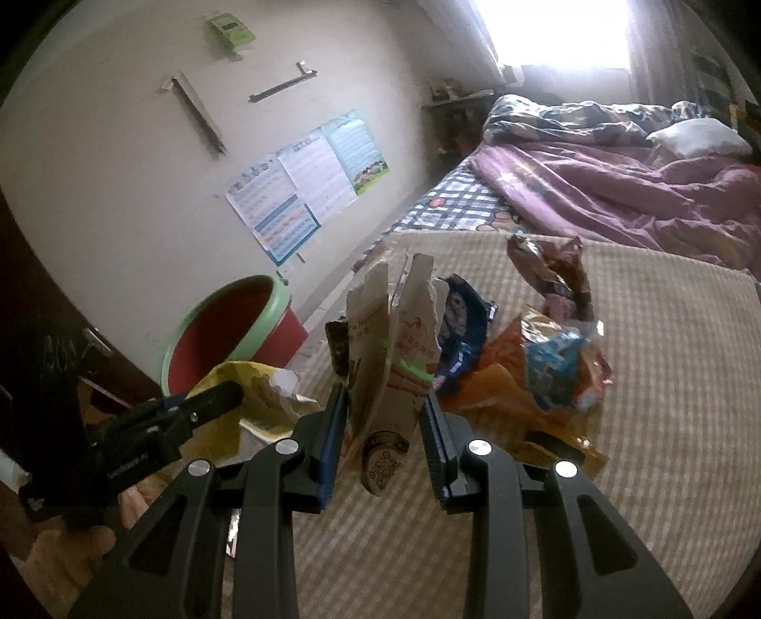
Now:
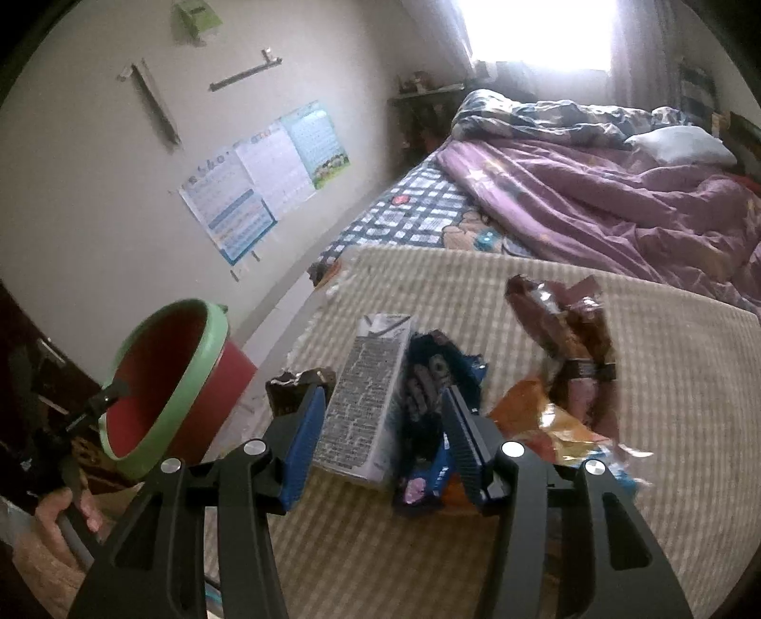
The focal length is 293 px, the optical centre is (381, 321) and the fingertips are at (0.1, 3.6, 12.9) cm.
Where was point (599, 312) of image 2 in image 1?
[575, 256]
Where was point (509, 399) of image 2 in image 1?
[510, 328]
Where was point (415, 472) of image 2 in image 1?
[439, 371]
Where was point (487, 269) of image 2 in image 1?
[501, 243]
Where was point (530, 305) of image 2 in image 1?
[522, 254]
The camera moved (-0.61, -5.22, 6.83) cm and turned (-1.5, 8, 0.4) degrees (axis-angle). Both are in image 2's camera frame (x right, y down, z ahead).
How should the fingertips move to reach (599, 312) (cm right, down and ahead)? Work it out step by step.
Match in image 1: (575, 256)
Lens distortion: significant, but it mostly cancels in the depth
Without the rotation = (575, 256) rotated by (1.5, -8, -0.4) degrees = (521, 252)
Shift in x = 521 − 599 = -78 px
Pixels from centre = 521 − 381 = 140 px
Depth = (focal length × move right − pixels from centre × move ahead) / shift = (293 × (-0.61) − 140 × 6.83) / (-78) = (-178.73 − 956.2) / (-78) = -1134.93 / (-78) = 14.6 cm
Right of the camera ≈ 13.6 cm
Down from the camera ≈ -0.6 cm
Offset = (right, down, depth) − fingertips = (13.6, -0.6, 14.6) − (0.1, 3.6, 12.9) = (13.5, -4.2, 1.7) cm
Would closing now pinch that exact spot? no
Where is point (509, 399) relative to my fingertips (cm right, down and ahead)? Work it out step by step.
Match in image 1: (510, 328)
Lens distortion: too large to triangulate
Depth ≈ 13.7 cm
Right of the camera ≈ 6.6 cm
Down from the camera ≈ 4.0 cm
Offset = (right, down, depth) − fingertips = (6.6, 4.0, 13.7) − (0.1, 3.6, 12.9) = (6.5, 0.4, 0.8) cm
Would closing now pinch that exact spot? no
